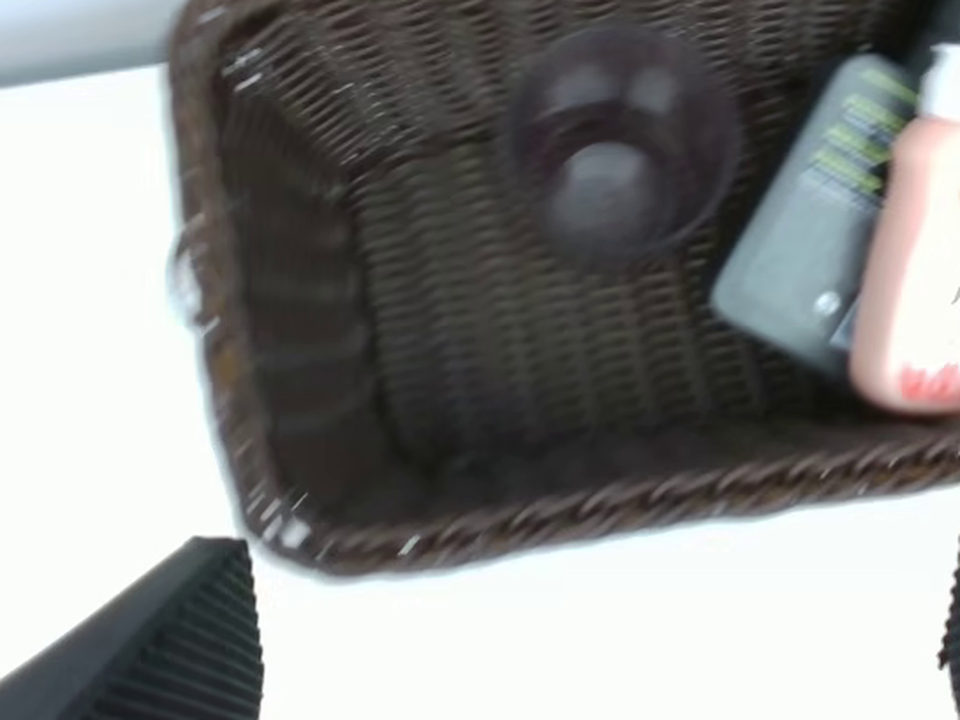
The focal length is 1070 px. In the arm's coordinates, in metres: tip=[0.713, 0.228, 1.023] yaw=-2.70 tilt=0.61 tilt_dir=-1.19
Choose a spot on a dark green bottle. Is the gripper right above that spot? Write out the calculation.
Dark green bottle: pixel (828, 210)
Spot straight below the gripper: (560, 541)
Gap right in the image ≈ 0.089 m
Gap up in the image ≈ 0.103 m
Image right, in the arm's axes = (cos(yaw), sin(yaw)) = (cos(-2.70), sin(-2.70)) = (-0.904, -0.427)
Image up, in the arm's axes = (-sin(yaw), cos(yaw)) = (0.427, -0.904)
Move = gap right · image right + gap up · image up = 0.089 · (-0.904, -0.427) + 0.103 · (0.427, -0.904) = (-0.036, -0.131) m
Target = tip + move = (0.713, 0.228) + (-0.036, -0.131) = (0.677, 0.097) m
Length of the move = √((-0.036)² + (-0.131)²) = 0.136 m
Lined up (within 0.02 m)? 0.136 ≥ 0.02, so no
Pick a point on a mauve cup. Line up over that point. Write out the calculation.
Mauve cup: pixel (608, 146)
Spot straight below the gripper: (560, 541)
Gap right in the image ≈ 0.021 m
Gap up in the image ≈ 0.144 m
Image right, in the arm's axes = (cos(yaw), sin(yaw)) = (cos(-2.70), sin(-2.70)) = (-0.904, -0.427)
Image up, in the arm's axes = (-sin(yaw), cos(yaw)) = (0.427, -0.904)
Move = gap right · image right + gap up · image up = 0.021 · (-0.904, -0.427) + 0.144 · (0.427, -0.904) = (0.043, -0.139) m
Target = tip + move = (0.713, 0.228) + (0.043, -0.139) = (0.756, 0.089) m
Length of the move = √(0.043² + (-0.139)²) = 0.145 m
Lined up before the move (within 0.02 m)? 0.145 ≥ 0.02, so no
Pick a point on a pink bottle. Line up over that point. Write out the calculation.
Pink bottle: pixel (943, 252)
Spot straight below the gripper: (560, 541)
Gap right in the image ≈ 0.114 m
Gap up in the image ≈ 0.083 m
Image right, in the arm's axes = (cos(yaw), sin(yaw)) = (cos(-2.70), sin(-2.70)) = (-0.904, -0.427)
Image up, in the arm's axes = (-sin(yaw), cos(yaw)) = (0.427, -0.904)
Move = gap right · image right + gap up · image up = 0.114 · (-0.904, -0.427) + 0.083 · (0.427, -0.904) = (-0.068, -0.124) m
Target = tip + move = (0.713, 0.228) + (-0.068, -0.124) = (0.645, 0.104) m
Length of the move = √((-0.068)² + (-0.124)²) = 0.141 m
Lined up before the move (within 0.02 m)? 0.141 ≥ 0.02, so no
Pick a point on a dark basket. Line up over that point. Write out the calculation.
Dark basket: pixel (282, 404)
Spot straight below the gripper: (560, 541)
Gap right in the image ≈ -0.083 m
Gap up in the image ≈ 0.042 m
Image right, in the arm's axes = (cos(yaw), sin(yaw)) = (cos(-2.70), sin(-2.70)) = (-0.904, -0.427)
Image up, in the arm's axes = (-sin(yaw), cos(yaw)) = (0.427, -0.904)
Move = gap right · image right + gap up · image up = -0.083 · (-0.904, -0.427) + 0.042 · (0.427, -0.904) = (0.093, -0.003) m
Target = tip + move = (0.713, 0.228) + (0.093, -0.003) = (0.806, 0.225) m
Length of the move = √(0.093² + (-0.003)²) = 0.093 m
Lined up before the move (within 0.02 m)? 0.093 ≥ 0.02, so no
